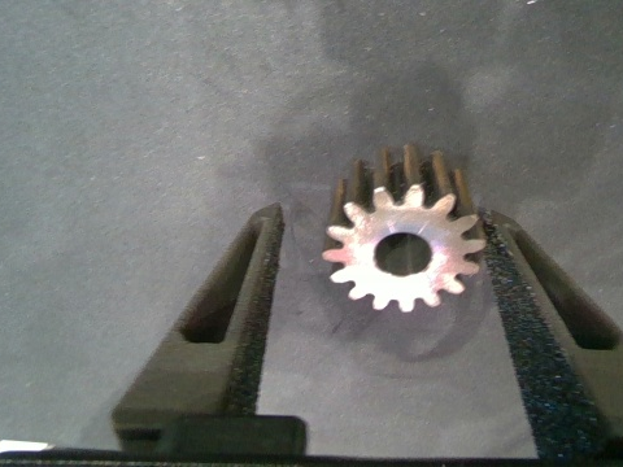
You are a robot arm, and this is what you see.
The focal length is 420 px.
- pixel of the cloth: Not in frame
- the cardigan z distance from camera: Can't see any cardigan
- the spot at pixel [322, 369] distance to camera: 7 in
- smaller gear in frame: True
